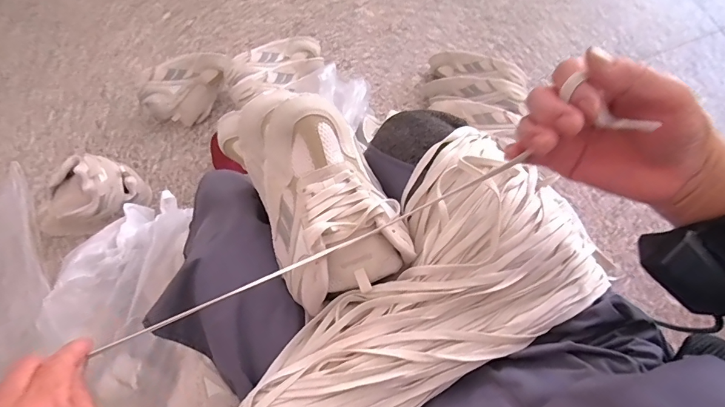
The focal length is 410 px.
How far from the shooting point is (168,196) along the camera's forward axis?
0.691 m

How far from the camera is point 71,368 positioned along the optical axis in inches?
10.67

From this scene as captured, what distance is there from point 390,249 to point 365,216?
0.130 ft

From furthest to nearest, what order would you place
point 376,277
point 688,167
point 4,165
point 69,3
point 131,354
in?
point 69,3
point 4,165
point 131,354
point 376,277
point 688,167

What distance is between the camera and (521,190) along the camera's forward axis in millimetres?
382

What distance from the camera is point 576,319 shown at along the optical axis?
0.353m

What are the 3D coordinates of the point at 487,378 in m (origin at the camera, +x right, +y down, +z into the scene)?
(0.104, 0.146, 0.338)

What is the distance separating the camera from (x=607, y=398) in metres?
0.243

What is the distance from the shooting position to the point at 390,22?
3.438 ft

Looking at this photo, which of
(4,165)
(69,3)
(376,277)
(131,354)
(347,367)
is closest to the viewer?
(347,367)

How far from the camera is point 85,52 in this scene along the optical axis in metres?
0.990

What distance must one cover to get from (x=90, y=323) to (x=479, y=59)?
0.854 metres

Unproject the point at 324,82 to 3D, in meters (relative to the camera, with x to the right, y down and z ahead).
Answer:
(-0.071, -0.225, 0.754)

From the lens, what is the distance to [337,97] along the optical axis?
0.819 meters

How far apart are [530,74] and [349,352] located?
895 mm

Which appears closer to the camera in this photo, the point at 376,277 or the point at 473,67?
the point at 376,277

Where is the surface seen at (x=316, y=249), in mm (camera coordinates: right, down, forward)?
(-41, 41, 362)

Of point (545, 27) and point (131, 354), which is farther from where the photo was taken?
point (545, 27)

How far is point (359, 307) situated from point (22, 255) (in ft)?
2.604

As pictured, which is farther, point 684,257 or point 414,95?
point 414,95

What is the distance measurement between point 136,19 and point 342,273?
3.332 ft

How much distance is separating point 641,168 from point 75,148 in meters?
1.036

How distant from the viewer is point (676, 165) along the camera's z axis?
0.257 m
